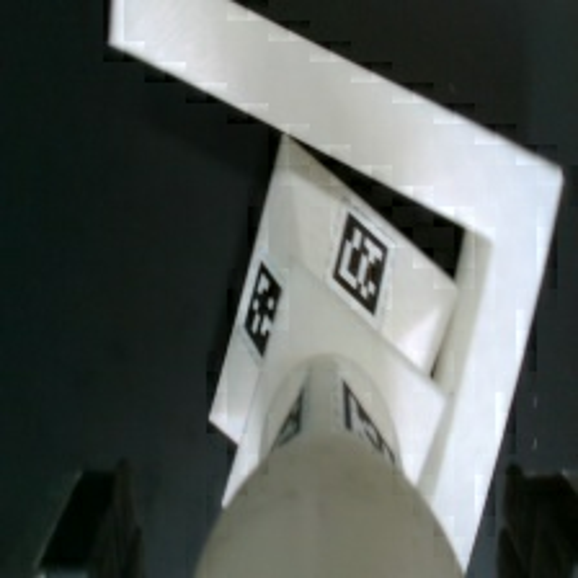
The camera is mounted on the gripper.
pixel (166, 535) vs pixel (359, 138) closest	pixel (359, 138)
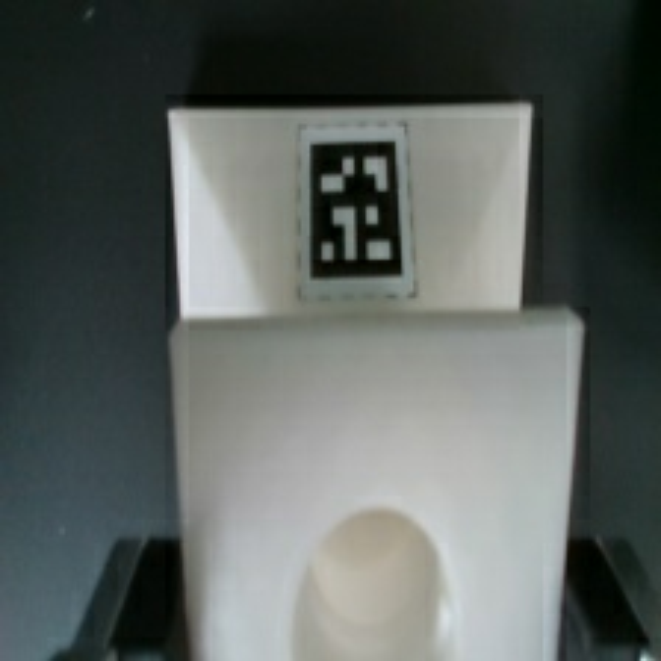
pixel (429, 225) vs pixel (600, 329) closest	pixel (429, 225)
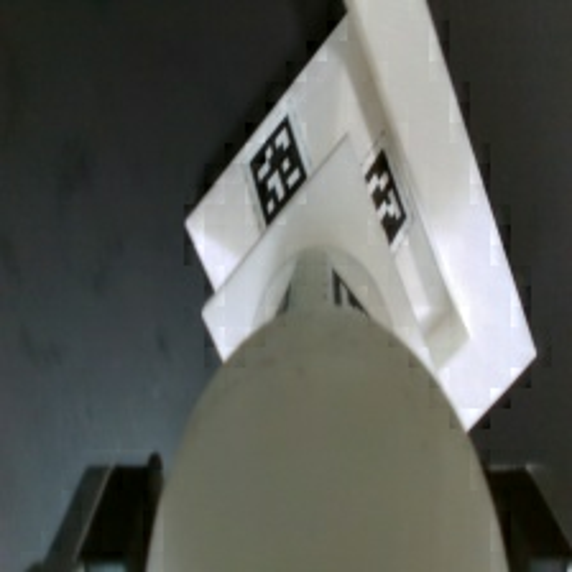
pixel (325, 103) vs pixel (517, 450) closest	pixel (325, 103)
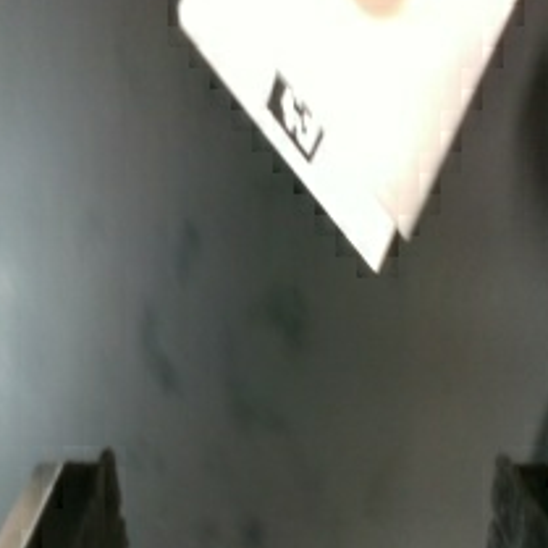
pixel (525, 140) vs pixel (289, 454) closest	pixel (525, 140)
